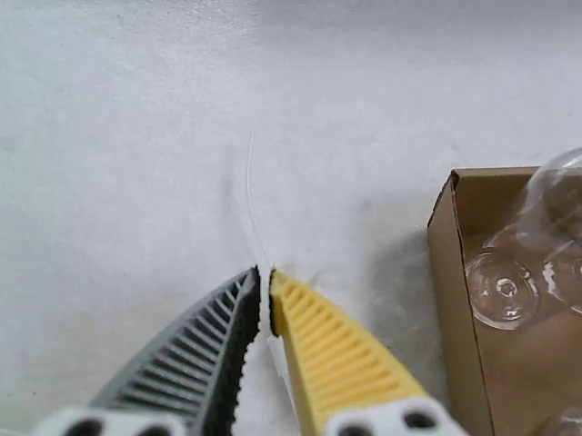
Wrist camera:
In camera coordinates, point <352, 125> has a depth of ten inches.
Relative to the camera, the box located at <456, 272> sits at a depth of seven inches.
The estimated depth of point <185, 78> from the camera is ten inches.
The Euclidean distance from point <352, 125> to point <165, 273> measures five inches.
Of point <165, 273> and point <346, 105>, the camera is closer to point <165, 273>.
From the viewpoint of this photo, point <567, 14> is eleven inches away.
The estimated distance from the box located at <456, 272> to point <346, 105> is five inches.
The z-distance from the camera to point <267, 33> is eleven inches.
